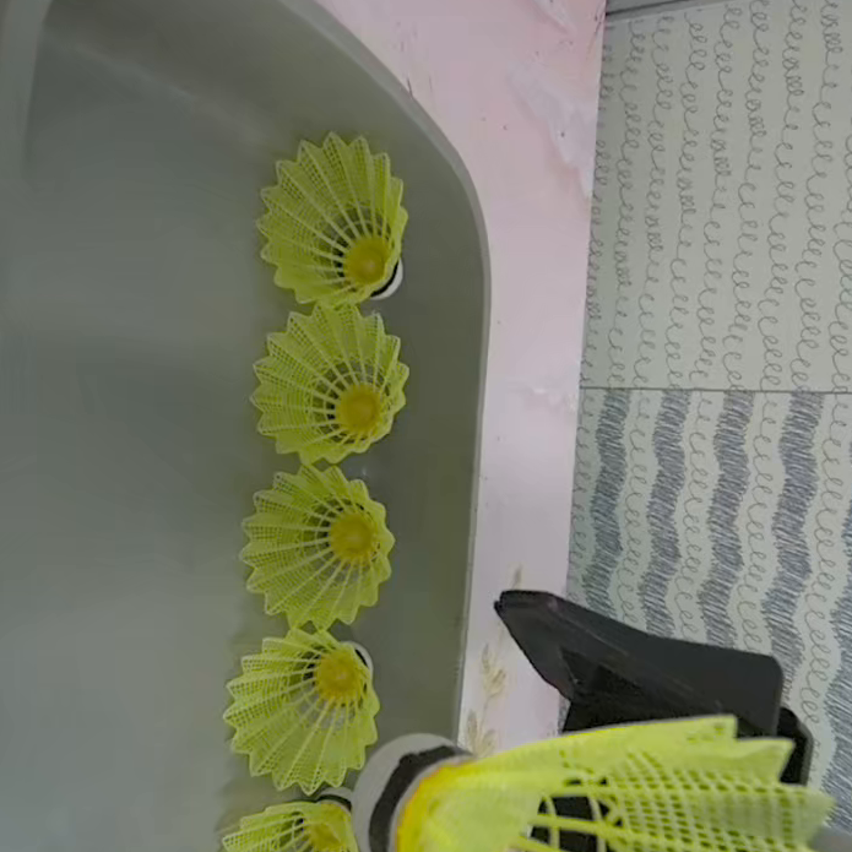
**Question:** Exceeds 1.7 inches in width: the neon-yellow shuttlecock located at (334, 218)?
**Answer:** Yes.

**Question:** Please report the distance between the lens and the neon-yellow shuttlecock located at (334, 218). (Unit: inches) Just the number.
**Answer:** 13.5

